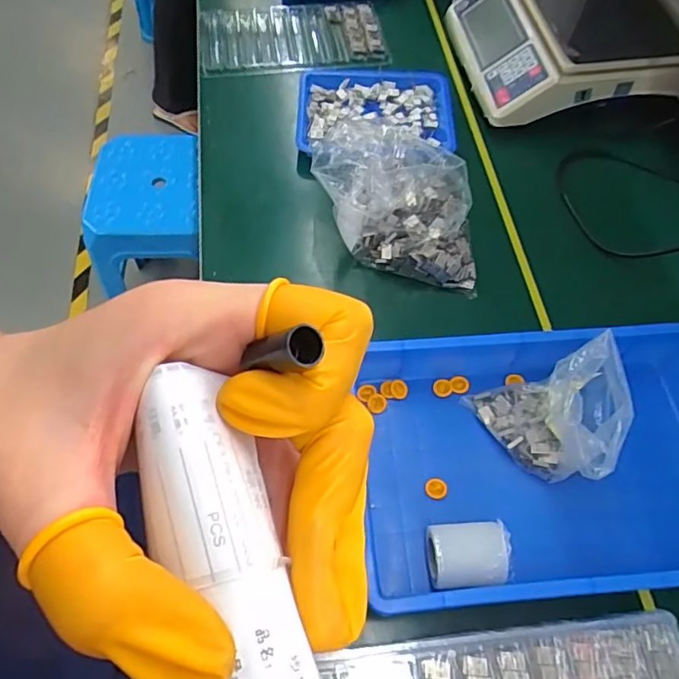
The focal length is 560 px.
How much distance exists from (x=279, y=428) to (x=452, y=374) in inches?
19.60

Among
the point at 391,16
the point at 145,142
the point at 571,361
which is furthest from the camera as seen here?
the point at 145,142

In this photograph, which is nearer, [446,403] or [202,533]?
[202,533]

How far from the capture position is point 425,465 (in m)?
0.555

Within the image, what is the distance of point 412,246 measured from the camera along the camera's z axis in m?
0.642

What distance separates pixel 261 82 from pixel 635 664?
859 millimetres

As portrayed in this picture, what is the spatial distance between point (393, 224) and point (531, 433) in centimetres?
28.7

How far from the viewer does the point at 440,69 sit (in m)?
0.821

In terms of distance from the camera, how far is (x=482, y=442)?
22.18 inches

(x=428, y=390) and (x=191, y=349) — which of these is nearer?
(x=191, y=349)

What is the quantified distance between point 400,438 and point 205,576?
1.546 ft

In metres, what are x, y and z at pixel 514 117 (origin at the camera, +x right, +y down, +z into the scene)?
(0.242, -0.307, 0.773)

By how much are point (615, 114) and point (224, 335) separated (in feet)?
2.673

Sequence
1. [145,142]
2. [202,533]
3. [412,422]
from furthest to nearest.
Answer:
[145,142] > [412,422] > [202,533]

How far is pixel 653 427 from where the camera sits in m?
0.578

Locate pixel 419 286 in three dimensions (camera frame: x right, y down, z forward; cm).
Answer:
(9.7, -6.4, 67.3)

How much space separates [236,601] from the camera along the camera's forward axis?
0.110 m

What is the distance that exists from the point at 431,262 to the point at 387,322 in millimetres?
98

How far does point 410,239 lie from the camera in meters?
0.648

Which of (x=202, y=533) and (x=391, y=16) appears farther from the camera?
(x=391, y=16)

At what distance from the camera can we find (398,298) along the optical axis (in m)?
0.686

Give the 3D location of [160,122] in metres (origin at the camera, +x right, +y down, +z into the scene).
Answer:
(-0.625, -0.758, 1.949)

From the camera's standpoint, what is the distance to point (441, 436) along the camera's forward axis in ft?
1.872
